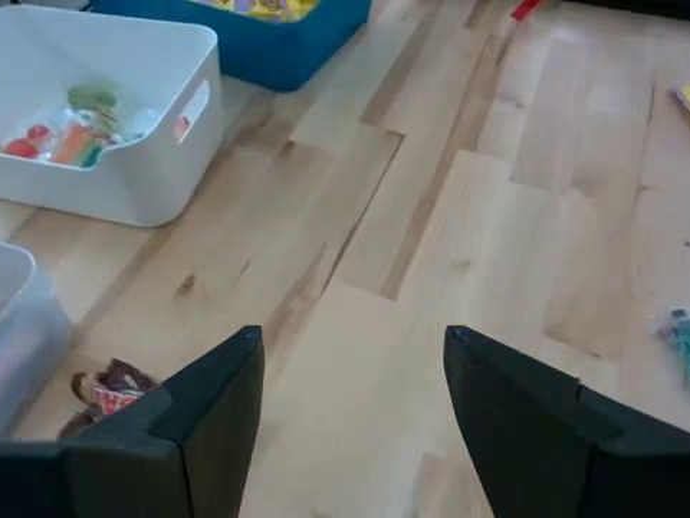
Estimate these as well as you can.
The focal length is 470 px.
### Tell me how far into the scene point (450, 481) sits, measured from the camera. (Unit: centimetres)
23.6

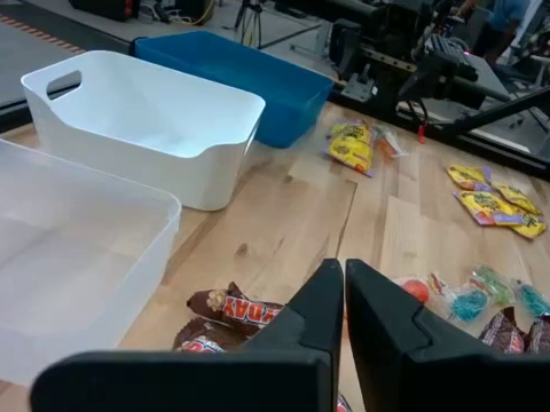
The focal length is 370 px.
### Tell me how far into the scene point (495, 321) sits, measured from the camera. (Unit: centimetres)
30.7

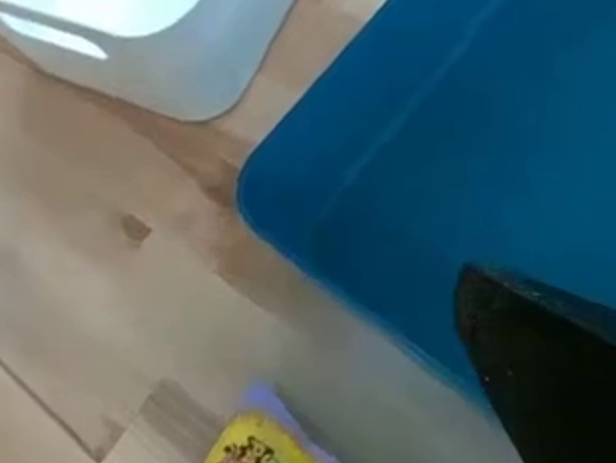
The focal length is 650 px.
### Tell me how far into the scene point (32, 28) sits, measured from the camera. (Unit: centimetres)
26.0

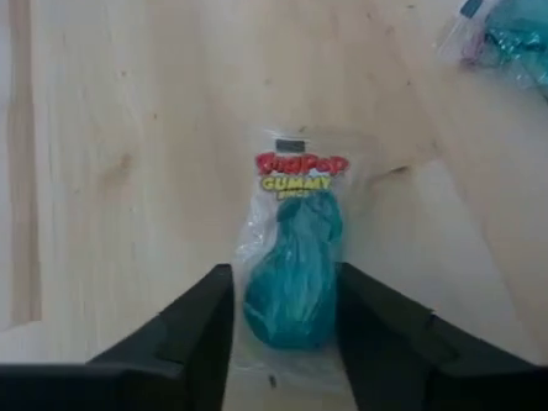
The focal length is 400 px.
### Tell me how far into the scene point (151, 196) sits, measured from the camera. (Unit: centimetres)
12.7

